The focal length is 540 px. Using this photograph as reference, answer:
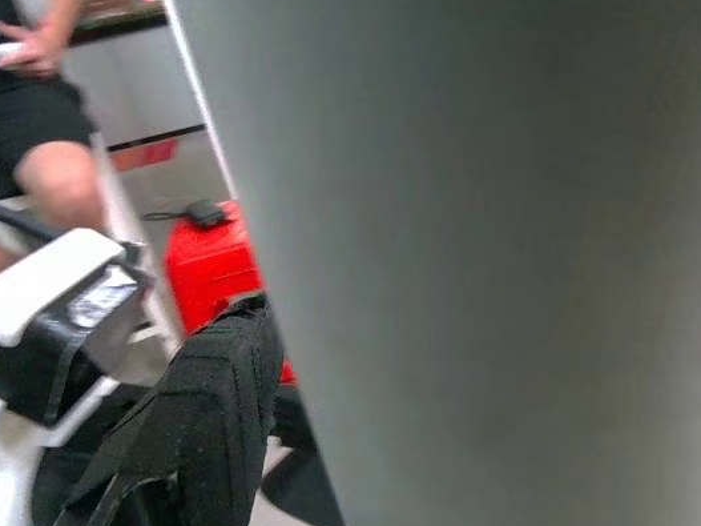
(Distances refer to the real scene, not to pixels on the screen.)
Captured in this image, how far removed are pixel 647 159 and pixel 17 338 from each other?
0.15 metres

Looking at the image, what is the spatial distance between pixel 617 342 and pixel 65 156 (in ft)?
3.49

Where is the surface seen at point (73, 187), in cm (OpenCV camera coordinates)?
(-47.1, -13.0, 94.3)

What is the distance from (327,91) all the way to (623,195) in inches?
0.93

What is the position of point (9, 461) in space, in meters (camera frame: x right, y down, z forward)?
(-0.105, 0.062, 0.173)

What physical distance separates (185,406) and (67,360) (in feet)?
0.29

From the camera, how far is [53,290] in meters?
0.14

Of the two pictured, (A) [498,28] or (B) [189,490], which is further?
(B) [189,490]

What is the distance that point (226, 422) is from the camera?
7.4 centimetres

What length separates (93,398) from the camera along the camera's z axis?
16.5 centimetres

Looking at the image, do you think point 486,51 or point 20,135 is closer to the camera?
point 486,51

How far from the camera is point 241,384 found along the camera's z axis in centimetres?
7.9

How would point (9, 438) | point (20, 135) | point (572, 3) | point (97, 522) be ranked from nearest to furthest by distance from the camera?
point (572, 3)
point (97, 522)
point (9, 438)
point (20, 135)

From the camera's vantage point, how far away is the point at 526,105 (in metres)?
0.04

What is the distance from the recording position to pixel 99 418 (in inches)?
6.77

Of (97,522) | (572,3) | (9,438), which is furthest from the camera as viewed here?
(9,438)

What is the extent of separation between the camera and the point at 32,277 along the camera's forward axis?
145 mm

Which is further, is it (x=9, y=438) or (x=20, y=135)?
(x=20, y=135)

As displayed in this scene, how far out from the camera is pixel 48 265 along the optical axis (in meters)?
0.15

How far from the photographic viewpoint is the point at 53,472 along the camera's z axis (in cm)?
17.4

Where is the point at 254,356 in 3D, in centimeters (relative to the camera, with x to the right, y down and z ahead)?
(-1.5, 1.5, 8.5)

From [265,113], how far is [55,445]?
0.17 m
